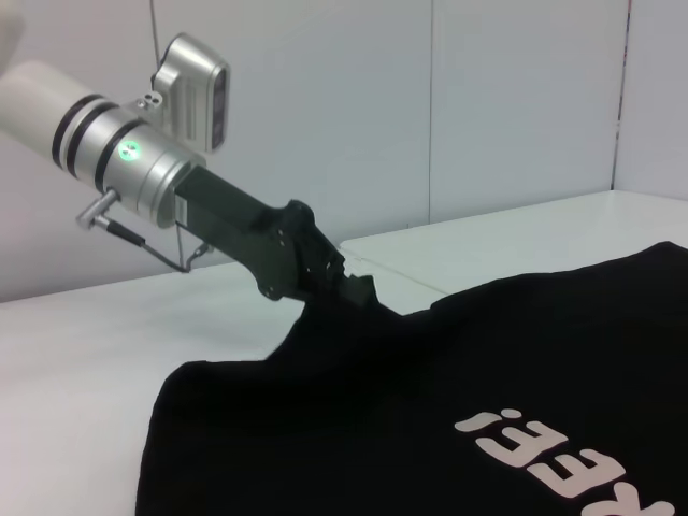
| closer to camera (the surface at (375, 407) vs the surface at (401, 170)) | surface at (375, 407) |
| viewer distance to the surface at (373, 160) (centimetres) | 95.5 |
| distance from camera to the surface at (479, 310) (centimetres) | 63.9 |
| the surface at (479, 310) distance from the surface at (215, 369) (centimetres) | 27.5 |
| camera-to-surface at (200, 331) distance (centimetres) | 62.9 |
| the surface at (215, 369) z distance from camera (centimetres) | 49.0 |
| range to the surface at (620, 183) (centimetres) | 120.1 |
| measured distance the surface at (401, 170) to the surface at (620, 183) (centimetres) | 47.1 |
